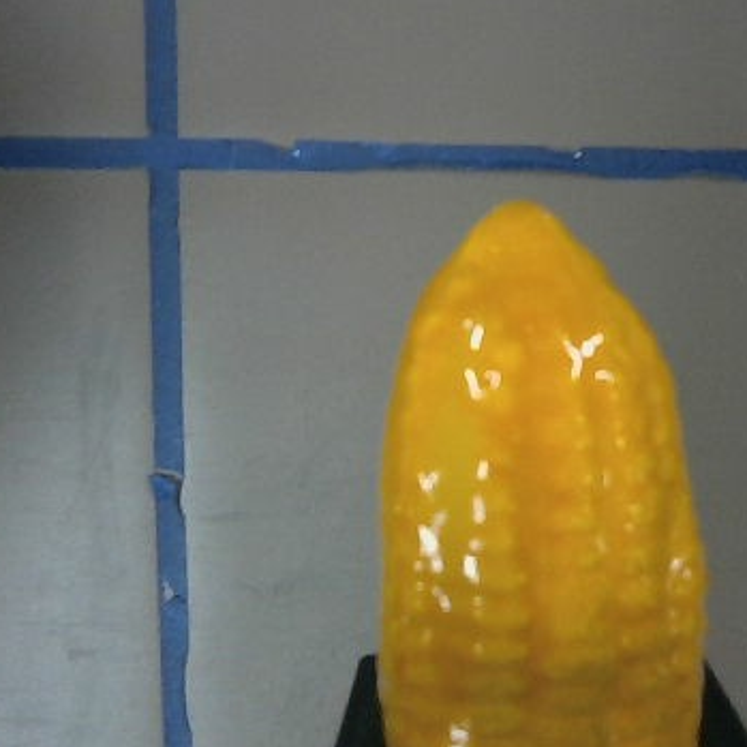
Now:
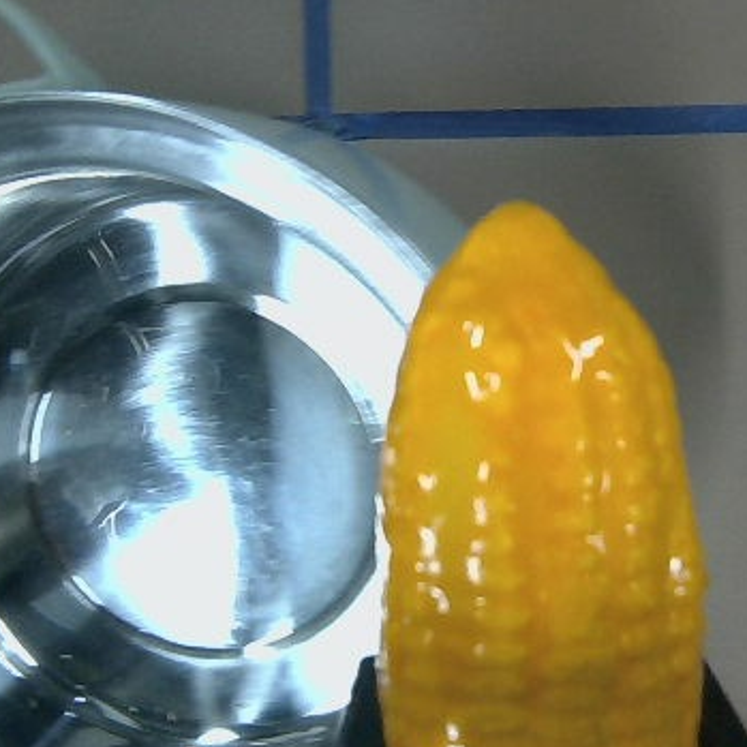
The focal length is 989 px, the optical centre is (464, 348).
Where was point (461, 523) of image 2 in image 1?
moved
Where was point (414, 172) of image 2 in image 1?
out of view
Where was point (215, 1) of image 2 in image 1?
out of view
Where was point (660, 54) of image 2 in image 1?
out of view
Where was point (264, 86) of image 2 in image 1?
out of view
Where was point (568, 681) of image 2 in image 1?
moved
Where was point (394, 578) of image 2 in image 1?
moved
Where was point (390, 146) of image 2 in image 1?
out of view
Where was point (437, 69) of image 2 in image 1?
out of view
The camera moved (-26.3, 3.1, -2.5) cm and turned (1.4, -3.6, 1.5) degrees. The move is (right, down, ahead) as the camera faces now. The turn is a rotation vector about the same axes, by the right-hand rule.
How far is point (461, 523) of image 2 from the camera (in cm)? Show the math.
In image 1: it moved, so can't triangulate
Depth by eye: about 12.2 cm
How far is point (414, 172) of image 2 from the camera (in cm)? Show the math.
In image 1: out of view, so can't triangulate
Depth by eye: about 36.5 cm
